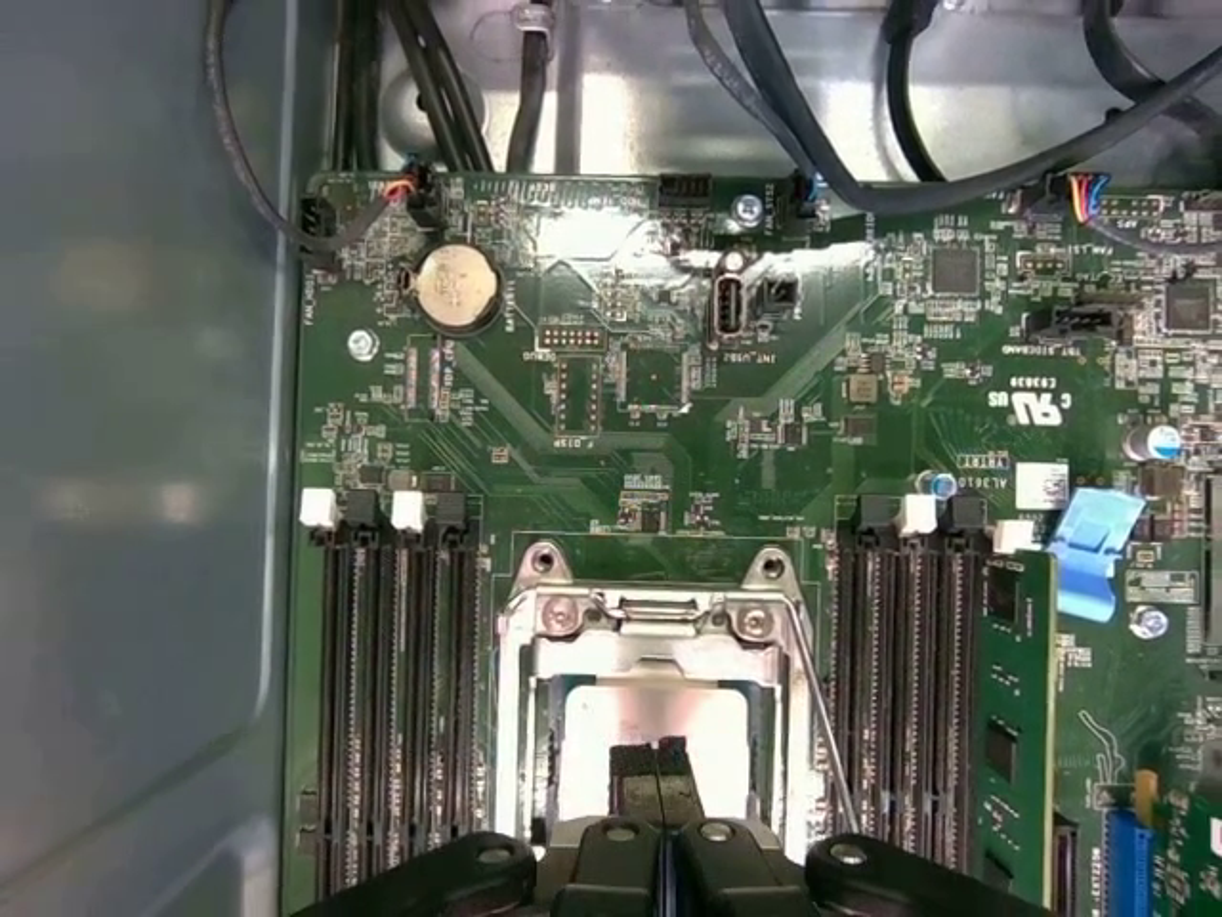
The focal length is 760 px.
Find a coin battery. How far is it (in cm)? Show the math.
Position in the image: (461, 287)
Edges: (430, 251), (482, 321)
Size in pixels = √((482 − 430)² + (321 − 251)²) = 87 px
Physical size ≈ 2.1 cm
Distance = focal length × physical size / size in pixels = 760 × 2.1 / 87 = 18.3 cm
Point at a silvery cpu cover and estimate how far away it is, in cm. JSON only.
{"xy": [640, 616], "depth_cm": 17.9}
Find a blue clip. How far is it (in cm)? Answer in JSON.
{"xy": [1089, 554], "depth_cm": 18.1}
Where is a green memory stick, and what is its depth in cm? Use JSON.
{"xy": [1012, 709], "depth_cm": 16.3}
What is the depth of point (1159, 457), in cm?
17.7
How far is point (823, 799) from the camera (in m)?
0.181
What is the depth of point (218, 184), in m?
0.155
